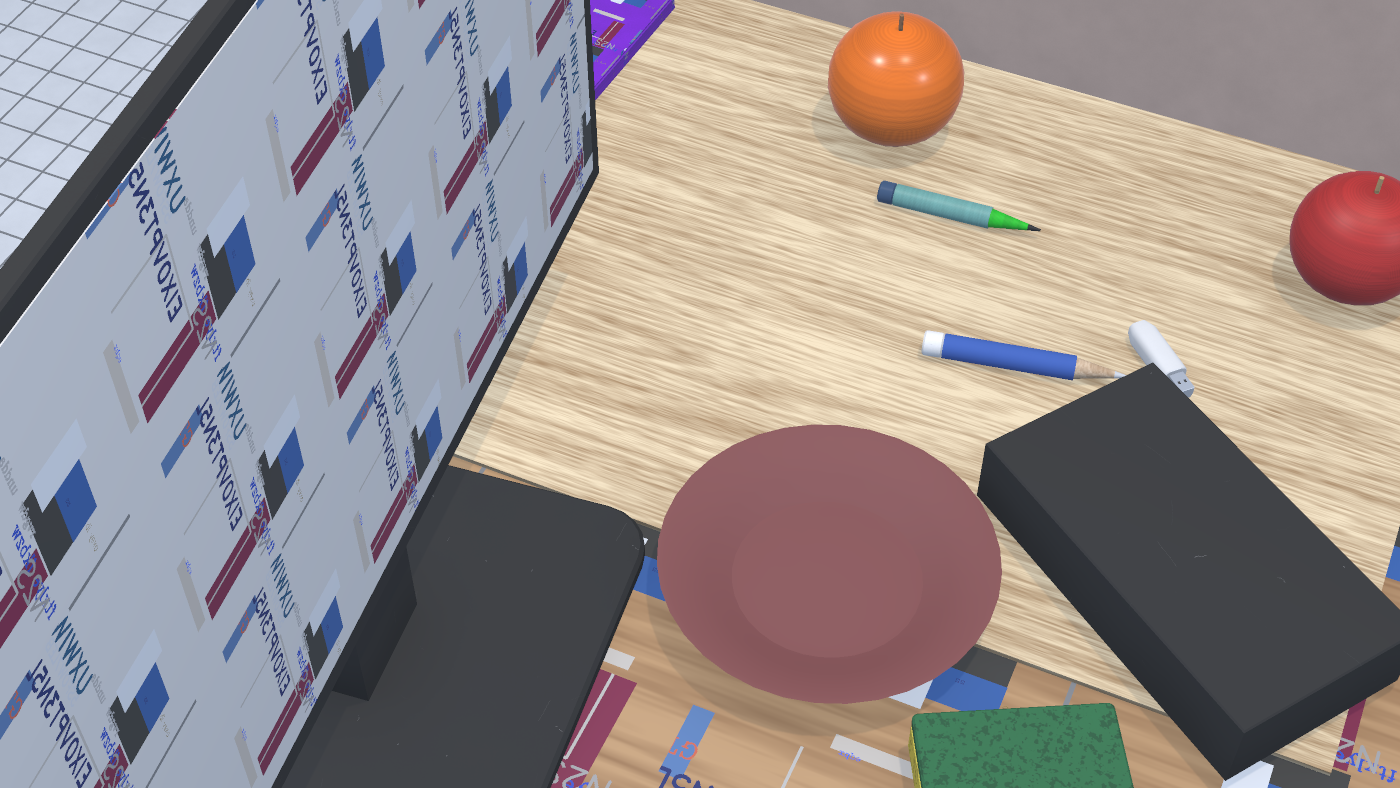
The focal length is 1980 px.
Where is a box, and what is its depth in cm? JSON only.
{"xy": [1193, 567], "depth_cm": 88.9}
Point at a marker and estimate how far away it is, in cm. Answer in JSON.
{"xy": [948, 207], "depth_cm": 108.6}
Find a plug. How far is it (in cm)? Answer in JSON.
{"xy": [1159, 354], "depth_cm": 101.2}
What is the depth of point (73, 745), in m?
0.598
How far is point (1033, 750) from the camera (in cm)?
84.9
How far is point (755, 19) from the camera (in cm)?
120.9
